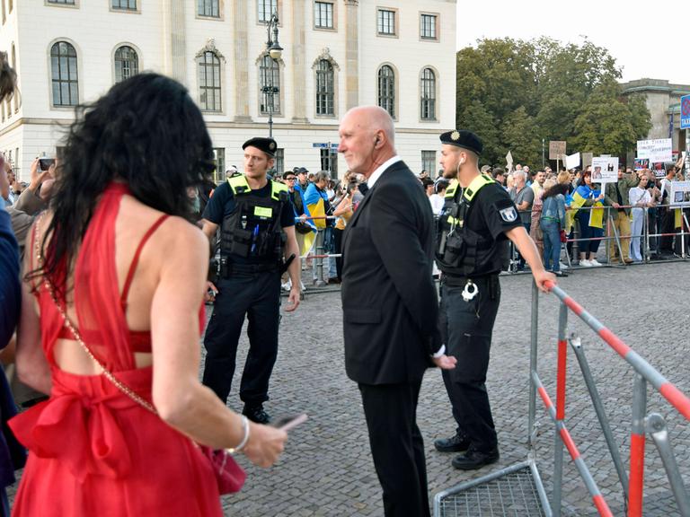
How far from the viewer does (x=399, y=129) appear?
1993 inches

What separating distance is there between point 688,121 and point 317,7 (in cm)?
3082

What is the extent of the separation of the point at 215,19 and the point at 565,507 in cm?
4356

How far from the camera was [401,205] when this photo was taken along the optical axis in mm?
3115

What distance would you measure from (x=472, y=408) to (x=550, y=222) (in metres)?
10.1

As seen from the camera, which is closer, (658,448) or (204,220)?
(658,448)

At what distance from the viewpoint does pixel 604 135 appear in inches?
2164

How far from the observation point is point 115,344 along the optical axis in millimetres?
1769

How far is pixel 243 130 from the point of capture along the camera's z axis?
148 feet

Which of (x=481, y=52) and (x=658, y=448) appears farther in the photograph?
(x=481, y=52)

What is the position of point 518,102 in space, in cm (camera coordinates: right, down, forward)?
(1446, -1297, 5891)

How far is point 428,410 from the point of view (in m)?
5.74

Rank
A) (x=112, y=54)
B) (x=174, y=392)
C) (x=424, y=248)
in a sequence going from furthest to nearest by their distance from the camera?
(x=112, y=54) → (x=424, y=248) → (x=174, y=392)

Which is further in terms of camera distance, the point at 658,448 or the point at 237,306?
the point at 237,306

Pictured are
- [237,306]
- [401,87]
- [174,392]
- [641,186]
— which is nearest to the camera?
[174,392]

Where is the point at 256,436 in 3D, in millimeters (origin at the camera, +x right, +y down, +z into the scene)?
(-228, 460, 1825)

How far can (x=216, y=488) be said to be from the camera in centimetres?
197

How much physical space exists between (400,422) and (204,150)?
178cm

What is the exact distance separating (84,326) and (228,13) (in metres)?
45.1

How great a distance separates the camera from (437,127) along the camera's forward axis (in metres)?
52.1

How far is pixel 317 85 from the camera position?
4697 cm

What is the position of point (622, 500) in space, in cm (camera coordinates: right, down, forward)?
(150, 131, 383)

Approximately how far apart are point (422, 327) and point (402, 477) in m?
0.70
